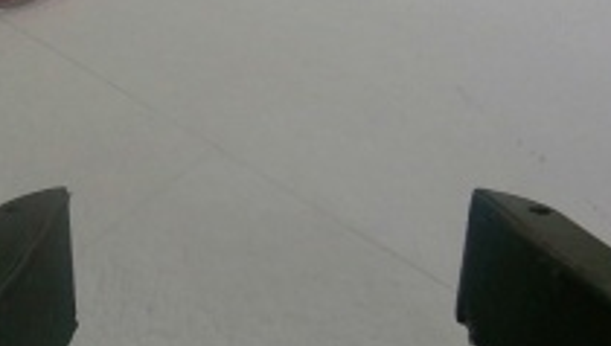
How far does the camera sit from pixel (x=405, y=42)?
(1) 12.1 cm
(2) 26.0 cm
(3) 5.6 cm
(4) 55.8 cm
2
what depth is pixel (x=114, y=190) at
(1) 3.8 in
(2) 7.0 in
2
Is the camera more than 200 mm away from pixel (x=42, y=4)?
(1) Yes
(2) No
1
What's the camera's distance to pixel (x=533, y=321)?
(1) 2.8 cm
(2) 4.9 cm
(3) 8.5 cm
3
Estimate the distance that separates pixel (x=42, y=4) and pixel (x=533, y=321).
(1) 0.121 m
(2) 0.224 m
2
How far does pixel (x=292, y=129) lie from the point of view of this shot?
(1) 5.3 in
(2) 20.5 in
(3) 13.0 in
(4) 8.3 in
4
